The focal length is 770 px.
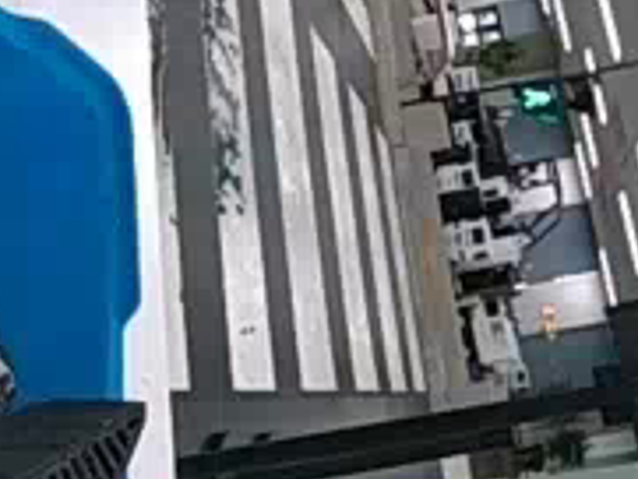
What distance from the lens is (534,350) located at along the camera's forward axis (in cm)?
844.1

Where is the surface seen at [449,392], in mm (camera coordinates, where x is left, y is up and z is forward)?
(-1209, -1397, 7009)

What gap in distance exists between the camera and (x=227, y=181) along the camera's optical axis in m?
2.91

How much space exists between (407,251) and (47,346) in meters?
6.51

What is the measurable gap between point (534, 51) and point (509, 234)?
201.7 cm

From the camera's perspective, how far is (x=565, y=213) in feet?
26.00

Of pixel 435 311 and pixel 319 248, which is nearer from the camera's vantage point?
pixel 319 248

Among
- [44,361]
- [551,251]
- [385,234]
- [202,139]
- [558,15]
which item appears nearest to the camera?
[44,361]

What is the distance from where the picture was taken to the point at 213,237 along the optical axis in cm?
270.0

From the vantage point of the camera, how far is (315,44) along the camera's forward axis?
4.79m

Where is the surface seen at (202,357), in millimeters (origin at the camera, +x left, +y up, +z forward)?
(346, -359, 2453)

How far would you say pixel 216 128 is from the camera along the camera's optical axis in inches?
114.21

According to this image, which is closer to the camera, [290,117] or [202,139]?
[202,139]

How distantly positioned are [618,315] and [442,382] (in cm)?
550.9

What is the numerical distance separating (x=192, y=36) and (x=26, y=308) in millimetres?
2593

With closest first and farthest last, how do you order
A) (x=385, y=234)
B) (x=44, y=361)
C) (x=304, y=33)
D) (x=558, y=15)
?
(x=44, y=361), (x=304, y=33), (x=385, y=234), (x=558, y=15)

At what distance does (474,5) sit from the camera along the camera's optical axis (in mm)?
7399

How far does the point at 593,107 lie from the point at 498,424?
6607 millimetres

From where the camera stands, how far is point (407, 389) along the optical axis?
562.4cm

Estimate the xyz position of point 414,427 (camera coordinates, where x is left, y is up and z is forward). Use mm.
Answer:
(-195, -377, 1550)

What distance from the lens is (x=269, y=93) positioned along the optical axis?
3622 millimetres

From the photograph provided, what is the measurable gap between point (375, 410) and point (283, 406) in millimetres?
1617

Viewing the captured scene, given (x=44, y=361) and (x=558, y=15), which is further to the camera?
(x=558, y=15)
